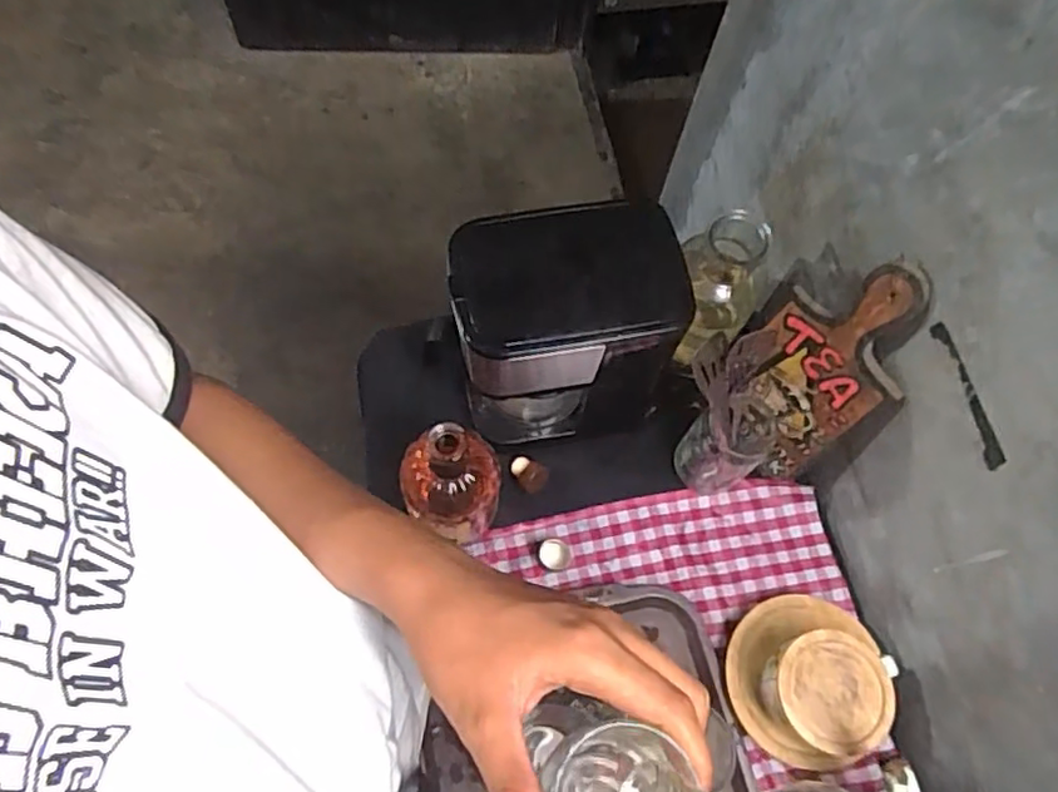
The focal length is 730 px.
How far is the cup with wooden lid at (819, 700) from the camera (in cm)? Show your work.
Endpoints: (784, 648), (885, 736)
True span ≈ 12.1 cm
Span in the image = √((885 - 784)² + (736 - 648)²) = 134 px
Distance from the camera = focal length · true span / span in the image = 730 · 12.1 / 134 = 65.9 cm
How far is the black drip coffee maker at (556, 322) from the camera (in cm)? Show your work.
Endpoints: (452, 315), (694, 315)
True span ≈ 24.3 cm
Span in the image = 694 - 452 = 242 px
Distance from the camera = focal length · true span / span in the image = 730 · 24.3 / 242 = 73.3 cm
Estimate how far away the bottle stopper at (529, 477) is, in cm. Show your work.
Endpoints: (510, 463), (545, 484)
True span ≈ 4.4 cm
Span in the image = √((545 - 510)² + (484 - 463)²) = 41 px
Distance from the camera = focal length · true span / span in the image = 730 · 4.4 / 41 = 78.3 cm
